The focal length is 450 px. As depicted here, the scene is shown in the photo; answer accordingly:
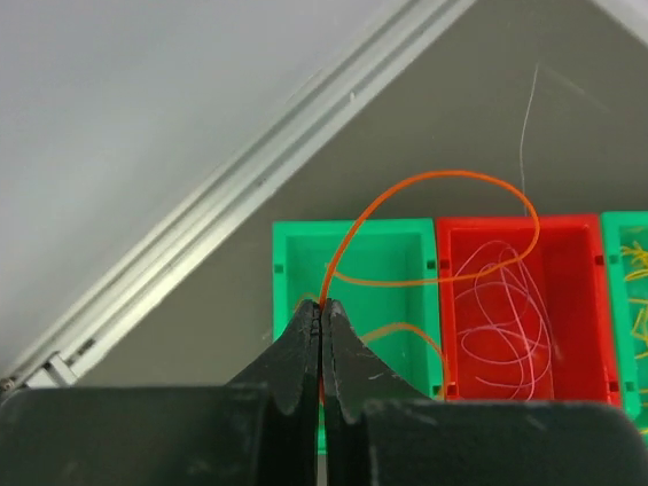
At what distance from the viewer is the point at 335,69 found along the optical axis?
0.461 m

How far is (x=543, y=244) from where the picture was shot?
0.379 m

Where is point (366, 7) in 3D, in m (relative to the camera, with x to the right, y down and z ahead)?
(0.043, -0.237, 0.455)

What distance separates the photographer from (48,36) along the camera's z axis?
0.751ft

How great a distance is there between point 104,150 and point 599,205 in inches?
16.59

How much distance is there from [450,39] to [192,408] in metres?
0.484

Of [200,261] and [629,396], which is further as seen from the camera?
[200,261]

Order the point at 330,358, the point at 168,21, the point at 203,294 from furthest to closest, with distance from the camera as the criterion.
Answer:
the point at 203,294 > the point at 168,21 > the point at 330,358

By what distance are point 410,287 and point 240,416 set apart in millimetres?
354

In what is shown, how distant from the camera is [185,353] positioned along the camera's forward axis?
39.9cm

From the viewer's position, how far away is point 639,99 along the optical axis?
0.427 m

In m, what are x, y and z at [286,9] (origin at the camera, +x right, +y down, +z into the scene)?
(-0.030, -0.186, 0.360)

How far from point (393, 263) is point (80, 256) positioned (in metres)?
0.280

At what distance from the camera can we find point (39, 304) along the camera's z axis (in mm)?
401

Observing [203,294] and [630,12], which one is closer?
[203,294]

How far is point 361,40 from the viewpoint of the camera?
46.5cm

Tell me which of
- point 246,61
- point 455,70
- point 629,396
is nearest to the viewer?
point 629,396

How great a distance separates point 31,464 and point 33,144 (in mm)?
299

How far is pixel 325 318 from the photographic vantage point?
0.124 meters

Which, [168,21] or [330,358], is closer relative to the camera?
[330,358]

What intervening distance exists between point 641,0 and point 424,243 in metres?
0.349

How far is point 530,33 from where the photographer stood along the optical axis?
44.4cm

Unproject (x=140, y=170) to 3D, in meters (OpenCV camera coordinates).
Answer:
(-0.153, -0.061, 0.372)
